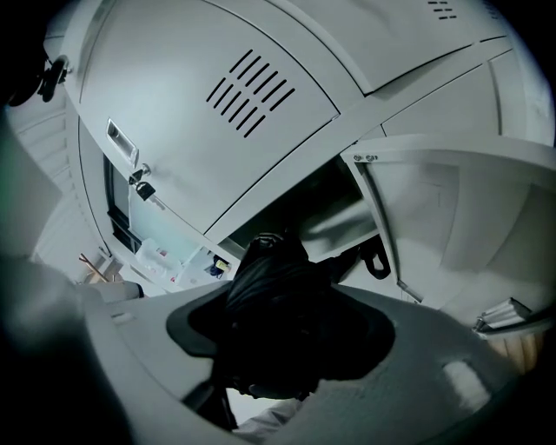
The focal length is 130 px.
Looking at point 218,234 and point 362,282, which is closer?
point 218,234

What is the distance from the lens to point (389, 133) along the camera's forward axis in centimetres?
9.0

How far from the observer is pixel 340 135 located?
0.332 feet

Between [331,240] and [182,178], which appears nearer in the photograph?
[182,178]

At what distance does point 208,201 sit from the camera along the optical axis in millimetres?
163

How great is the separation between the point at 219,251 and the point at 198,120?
0.208m

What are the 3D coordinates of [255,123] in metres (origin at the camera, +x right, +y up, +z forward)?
(-0.021, 0.086, 0.104)

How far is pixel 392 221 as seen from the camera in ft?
0.476

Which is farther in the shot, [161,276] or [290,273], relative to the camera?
[161,276]

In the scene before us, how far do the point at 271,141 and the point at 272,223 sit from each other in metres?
0.266

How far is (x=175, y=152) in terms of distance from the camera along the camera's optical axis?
123 millimetres

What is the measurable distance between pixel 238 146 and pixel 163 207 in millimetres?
170

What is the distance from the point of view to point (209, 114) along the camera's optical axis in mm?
98

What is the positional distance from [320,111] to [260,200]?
0.362 feet

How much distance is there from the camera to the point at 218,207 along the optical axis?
0.168 meters

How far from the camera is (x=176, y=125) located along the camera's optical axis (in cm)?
10.3

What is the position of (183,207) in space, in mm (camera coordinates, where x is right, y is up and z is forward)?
(-143, 18, 174)
